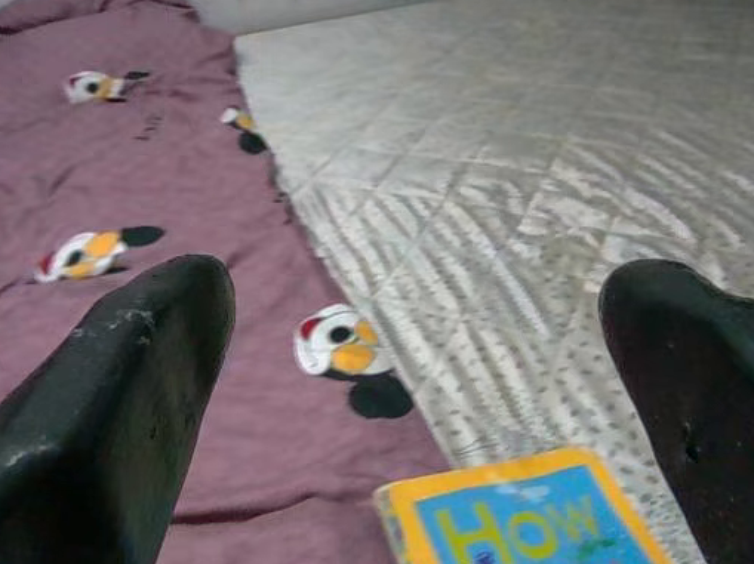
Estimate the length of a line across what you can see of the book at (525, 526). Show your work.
Real size: about 17.0 cm
Endpoints: (384, 526), (645, 526)
Size in the image = 645 - 384 = 261 px
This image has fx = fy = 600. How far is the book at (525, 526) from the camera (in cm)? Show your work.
Distance from the camera = focal length * real size / size in the image = 600 * 17.0 / 261 = 39.1 cm
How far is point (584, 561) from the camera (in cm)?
36.6
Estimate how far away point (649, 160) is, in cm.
74.7
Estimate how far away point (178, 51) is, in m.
1.047
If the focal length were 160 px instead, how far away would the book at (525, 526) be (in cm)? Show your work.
Distance from the camera = focal length * real size / size in the image = 160 * 17.0 / 261 = 10.4 cm
